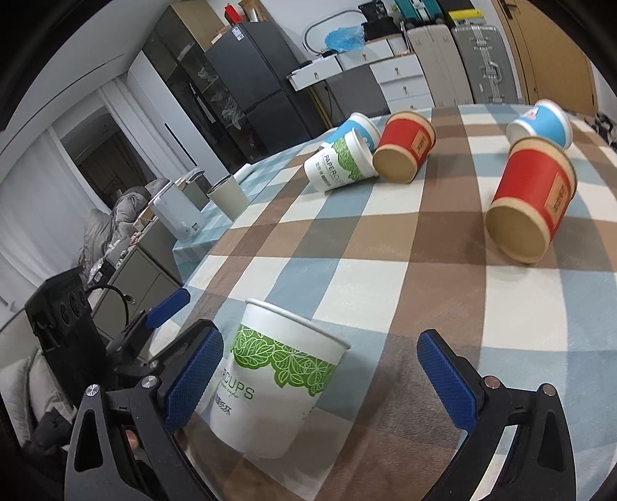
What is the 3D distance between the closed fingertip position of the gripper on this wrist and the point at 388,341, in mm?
53

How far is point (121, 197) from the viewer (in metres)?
1.418

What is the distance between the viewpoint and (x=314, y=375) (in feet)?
0.383

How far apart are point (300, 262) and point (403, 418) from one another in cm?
17.6

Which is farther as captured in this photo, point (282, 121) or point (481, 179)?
point (282, 121)

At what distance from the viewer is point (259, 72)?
5.290 feet

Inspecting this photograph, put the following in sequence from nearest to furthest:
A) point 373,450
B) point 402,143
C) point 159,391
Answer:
point 159,391 < point 373,450 < point 402,143

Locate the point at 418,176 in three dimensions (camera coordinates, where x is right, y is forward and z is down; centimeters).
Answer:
(12.1, 25.7, -11.0)

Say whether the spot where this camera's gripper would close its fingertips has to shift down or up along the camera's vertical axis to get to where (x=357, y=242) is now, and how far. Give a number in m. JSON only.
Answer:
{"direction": "up", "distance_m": 0.059}

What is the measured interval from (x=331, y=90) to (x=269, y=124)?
0.759 meters

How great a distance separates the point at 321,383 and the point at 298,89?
89.94 inches

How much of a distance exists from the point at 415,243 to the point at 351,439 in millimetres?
162

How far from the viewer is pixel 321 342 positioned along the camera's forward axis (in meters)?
0.119

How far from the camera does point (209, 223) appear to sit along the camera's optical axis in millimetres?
881

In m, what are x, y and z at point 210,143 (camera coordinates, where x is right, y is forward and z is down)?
(-1.641, 2.952, -1.857)

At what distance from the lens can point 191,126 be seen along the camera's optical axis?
2.720 metres

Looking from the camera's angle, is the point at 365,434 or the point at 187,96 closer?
the point at 365,434

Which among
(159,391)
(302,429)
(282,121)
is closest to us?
(159,391)

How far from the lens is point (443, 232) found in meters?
0.188

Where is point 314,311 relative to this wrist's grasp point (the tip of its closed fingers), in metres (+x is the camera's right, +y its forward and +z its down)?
(-0.005, 0.064, 0.001)

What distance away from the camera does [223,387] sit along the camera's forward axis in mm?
114

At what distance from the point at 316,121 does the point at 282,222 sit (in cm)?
227.2

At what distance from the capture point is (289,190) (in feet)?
1.299

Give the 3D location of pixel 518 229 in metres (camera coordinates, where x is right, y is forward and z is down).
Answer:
(0.136, 0.116, -0.025)

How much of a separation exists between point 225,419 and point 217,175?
13.223 ft

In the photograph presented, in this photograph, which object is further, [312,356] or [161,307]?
[161,307]

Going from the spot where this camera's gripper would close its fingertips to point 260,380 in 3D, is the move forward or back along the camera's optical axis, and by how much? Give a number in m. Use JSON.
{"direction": "back", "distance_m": 0.022}
